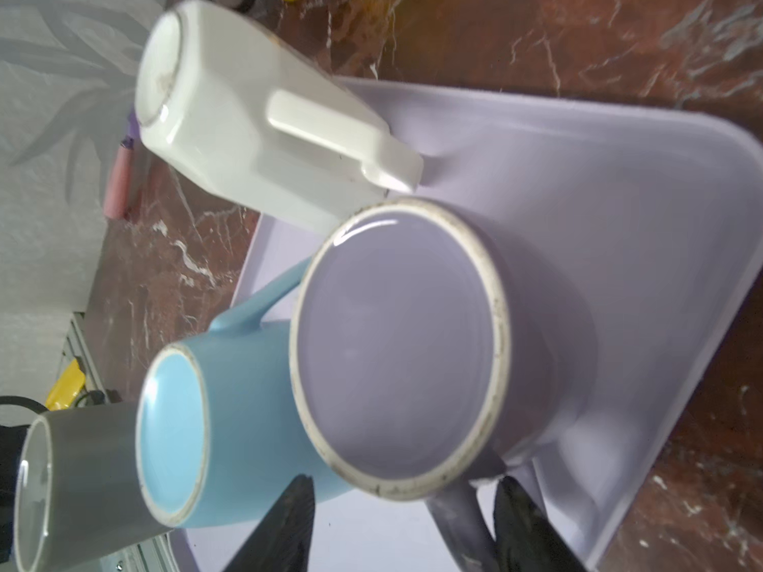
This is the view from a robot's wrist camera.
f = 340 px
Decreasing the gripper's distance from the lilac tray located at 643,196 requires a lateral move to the right.
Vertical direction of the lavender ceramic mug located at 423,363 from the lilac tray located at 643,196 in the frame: down
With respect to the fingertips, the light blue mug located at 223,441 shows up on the left side of the frame.
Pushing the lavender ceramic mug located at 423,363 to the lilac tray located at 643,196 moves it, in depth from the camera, farther
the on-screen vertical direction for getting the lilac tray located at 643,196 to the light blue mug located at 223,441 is down
